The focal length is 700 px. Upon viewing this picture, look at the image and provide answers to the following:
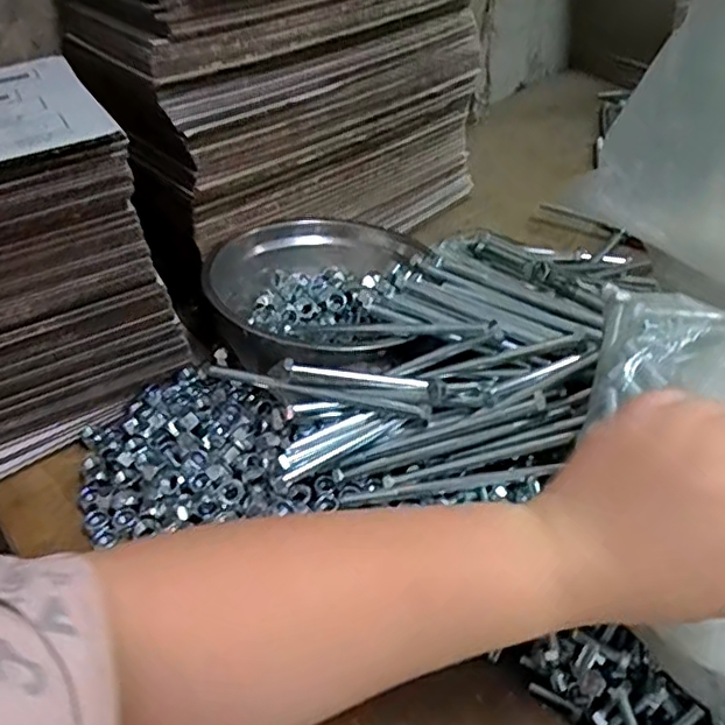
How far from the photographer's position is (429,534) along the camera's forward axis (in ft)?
0.86

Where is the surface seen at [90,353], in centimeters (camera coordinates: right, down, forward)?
(-21.0, -0.7, 53.8)

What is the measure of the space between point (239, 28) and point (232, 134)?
8.1 centimetres

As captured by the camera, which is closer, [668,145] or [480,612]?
[480,612]

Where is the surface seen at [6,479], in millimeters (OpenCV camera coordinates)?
(-277, 91, 542)

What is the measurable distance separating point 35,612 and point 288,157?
1.609 feet

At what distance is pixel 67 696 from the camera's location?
21.2 cm

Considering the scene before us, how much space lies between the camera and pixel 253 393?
57.3 cm

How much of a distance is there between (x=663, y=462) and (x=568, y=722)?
20.1cm

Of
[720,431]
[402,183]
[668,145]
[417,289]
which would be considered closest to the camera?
[720,431]

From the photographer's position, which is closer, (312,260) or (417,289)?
(417,289)

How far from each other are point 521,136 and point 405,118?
0.28m

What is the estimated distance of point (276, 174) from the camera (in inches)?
25.04

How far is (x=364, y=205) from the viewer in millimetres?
740

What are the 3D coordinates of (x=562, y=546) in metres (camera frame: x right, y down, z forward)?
(0.074, 0.068, 0.257)

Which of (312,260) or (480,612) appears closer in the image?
(480,612)

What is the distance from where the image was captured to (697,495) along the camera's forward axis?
0.809 ft

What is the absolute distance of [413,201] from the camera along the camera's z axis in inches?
30.93

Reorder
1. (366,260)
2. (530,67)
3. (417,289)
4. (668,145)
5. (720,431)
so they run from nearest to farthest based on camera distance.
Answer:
1. (720,431)
2. (668,145)
3. (417,289)
4. (366,260)
5. (530,67)

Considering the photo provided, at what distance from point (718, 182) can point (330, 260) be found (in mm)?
355

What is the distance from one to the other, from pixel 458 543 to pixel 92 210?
0.35m

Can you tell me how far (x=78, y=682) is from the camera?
215mm

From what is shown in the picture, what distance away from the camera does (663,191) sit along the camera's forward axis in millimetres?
472
